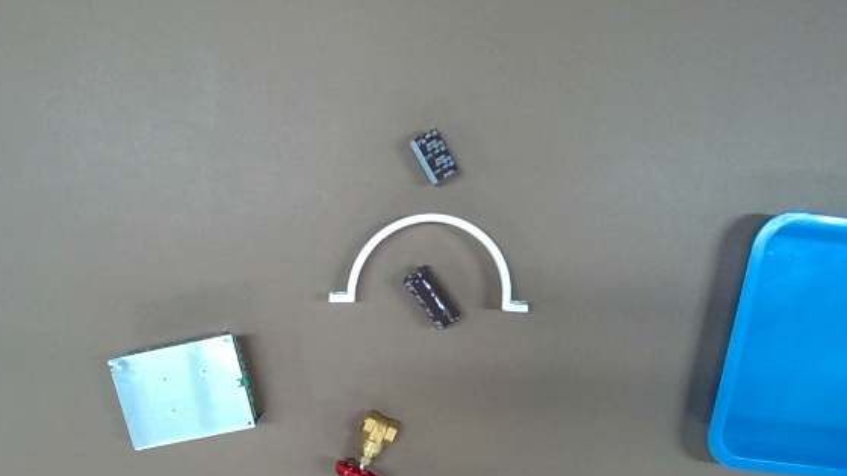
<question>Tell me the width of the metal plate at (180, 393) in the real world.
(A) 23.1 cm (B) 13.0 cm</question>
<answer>(B)</answer>
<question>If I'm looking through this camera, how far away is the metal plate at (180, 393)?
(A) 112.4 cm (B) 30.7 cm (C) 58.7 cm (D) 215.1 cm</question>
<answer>(C)</answer>
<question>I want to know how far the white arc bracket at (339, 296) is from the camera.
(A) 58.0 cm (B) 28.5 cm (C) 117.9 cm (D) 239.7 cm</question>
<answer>(A)</answer>
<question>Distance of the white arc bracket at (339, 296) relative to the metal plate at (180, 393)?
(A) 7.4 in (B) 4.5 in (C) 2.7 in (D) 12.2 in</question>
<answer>(A)</answer>
